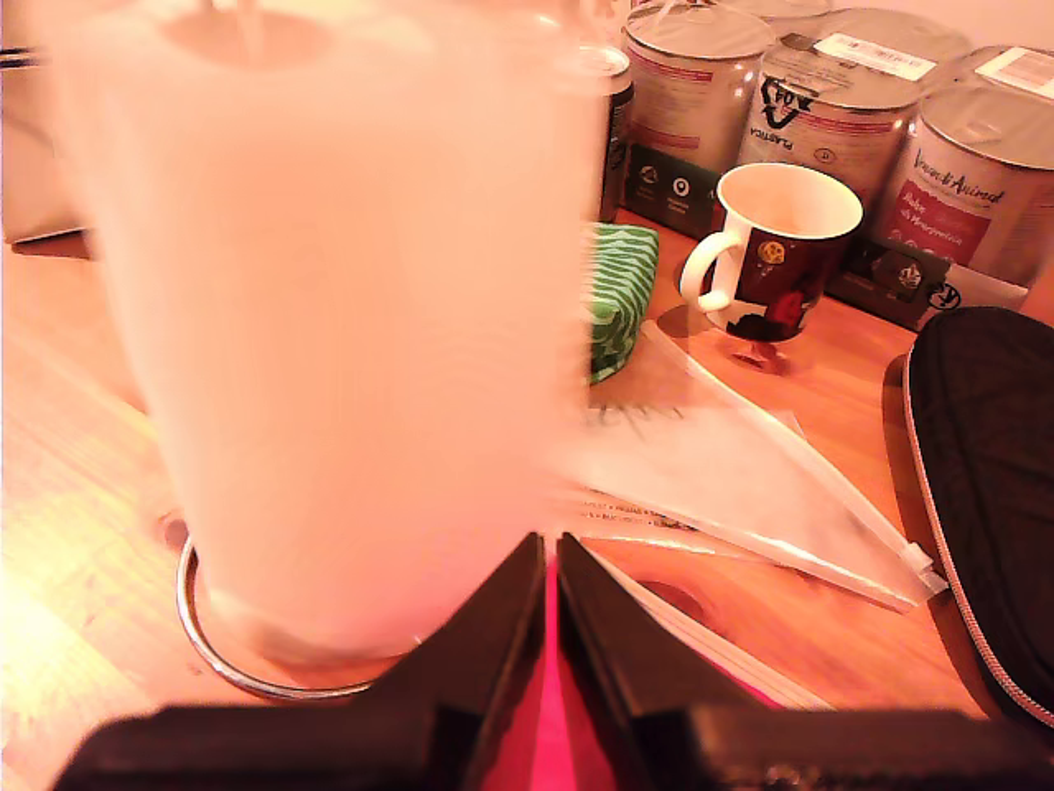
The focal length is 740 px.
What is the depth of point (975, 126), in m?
0.419
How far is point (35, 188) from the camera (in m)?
0.466
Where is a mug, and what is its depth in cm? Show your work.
Position in the image: (755, 276)
Opposite edges: (721, 329), (806, 169)
Size in the image = √((806 − 721)² + (329 − 169)²) = 181 px
True size ≈ 10.7 cm
Depth = focal length × true size ÷ size in the image = 740 × 10.7 ÷ 181 = 43.7 cm
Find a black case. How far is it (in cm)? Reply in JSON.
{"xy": [979, 371], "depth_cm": 38.2}
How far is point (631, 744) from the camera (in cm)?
7.3
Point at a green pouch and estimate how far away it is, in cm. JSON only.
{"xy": [623, 256], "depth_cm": 45.6}
